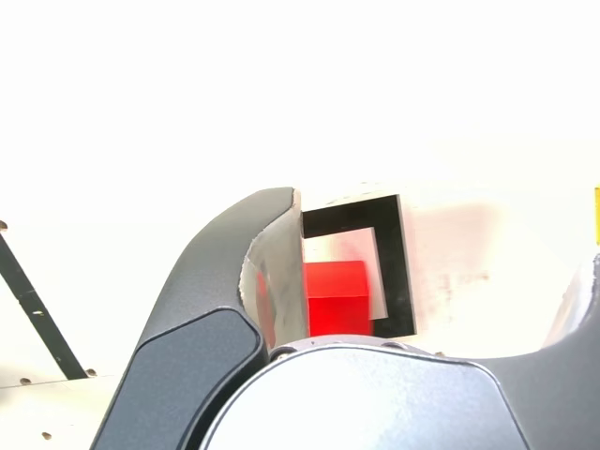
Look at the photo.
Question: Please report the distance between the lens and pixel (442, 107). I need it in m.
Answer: approximately 0.20 m

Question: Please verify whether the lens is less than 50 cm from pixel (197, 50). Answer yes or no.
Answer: yes

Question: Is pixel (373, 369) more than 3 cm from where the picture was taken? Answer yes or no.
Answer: yes

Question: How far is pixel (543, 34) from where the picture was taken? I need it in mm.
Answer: approximately 182 mm

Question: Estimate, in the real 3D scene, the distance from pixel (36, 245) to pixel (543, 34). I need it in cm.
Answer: approximately 33 cm

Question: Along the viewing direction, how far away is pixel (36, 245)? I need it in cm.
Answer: approximately 25 cm

